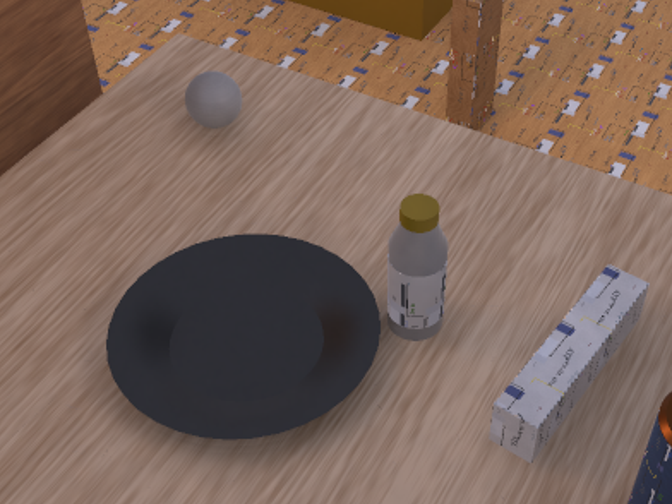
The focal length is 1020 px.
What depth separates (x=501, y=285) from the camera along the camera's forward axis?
0.881m

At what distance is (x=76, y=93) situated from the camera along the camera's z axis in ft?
4.246

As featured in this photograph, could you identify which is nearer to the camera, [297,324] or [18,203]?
[297,324]

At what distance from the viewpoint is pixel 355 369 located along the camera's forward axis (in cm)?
79.7

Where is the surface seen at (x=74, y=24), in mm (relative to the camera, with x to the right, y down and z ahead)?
(-311, -271, 1250)

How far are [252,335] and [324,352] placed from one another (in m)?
0.063

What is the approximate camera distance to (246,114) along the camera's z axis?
1065 millimetres

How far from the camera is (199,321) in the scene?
2.809 feet

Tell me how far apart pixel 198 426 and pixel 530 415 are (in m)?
0.246

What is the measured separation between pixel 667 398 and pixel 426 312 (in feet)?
0.754

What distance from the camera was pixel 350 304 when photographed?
2.794 ft

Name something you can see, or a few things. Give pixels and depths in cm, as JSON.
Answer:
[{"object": "bottle", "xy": [417, 270], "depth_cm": 78.0}, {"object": "ball", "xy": [213, 100], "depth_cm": 100.8}, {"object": "plate", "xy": [244, 336], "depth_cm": 84.3}]

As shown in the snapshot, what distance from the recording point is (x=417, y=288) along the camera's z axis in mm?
795

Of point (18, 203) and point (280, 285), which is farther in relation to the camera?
point (18, 203)

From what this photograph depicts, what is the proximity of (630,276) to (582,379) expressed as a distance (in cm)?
10.9

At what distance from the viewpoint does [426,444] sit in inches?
30.13

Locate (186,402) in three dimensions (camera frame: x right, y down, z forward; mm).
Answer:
(-115, 115, 790)
